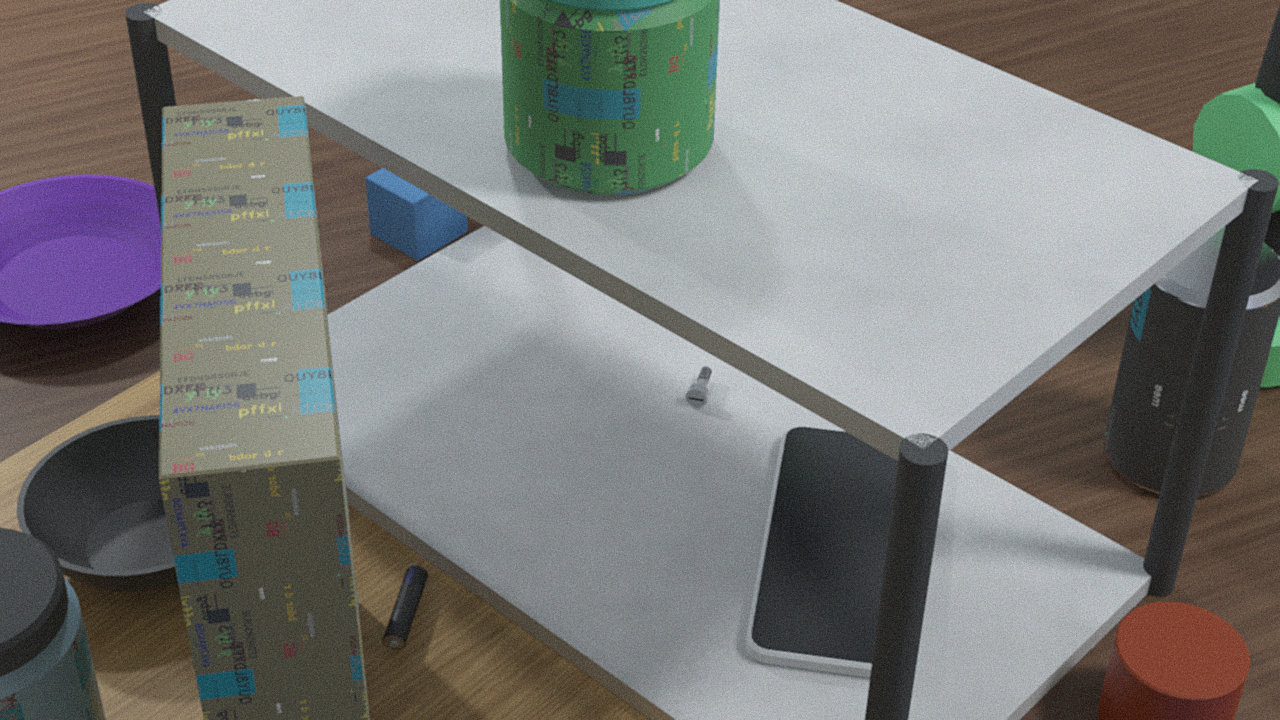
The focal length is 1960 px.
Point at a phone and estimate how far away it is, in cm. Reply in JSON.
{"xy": [823, 553], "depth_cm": 89.5}
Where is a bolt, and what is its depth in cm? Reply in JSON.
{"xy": [699, 389], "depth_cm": 98.1}
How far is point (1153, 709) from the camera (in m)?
0.81
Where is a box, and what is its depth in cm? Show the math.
Location: (253, 420)
Opposite edges: (160, 424), (336, 405)
Apparent span = √((336 − 160)² + (424 − 405)²) = 177 px
Real span ≈ 5.2 cm
Depth = focal length × real span ÷ apparent span = 1960 × 5.2 ÷ 177 = 57.6 cm
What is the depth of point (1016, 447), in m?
0.98
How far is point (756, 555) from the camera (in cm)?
90.5
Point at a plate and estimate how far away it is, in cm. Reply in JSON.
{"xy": [77, 249], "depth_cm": 109.9}
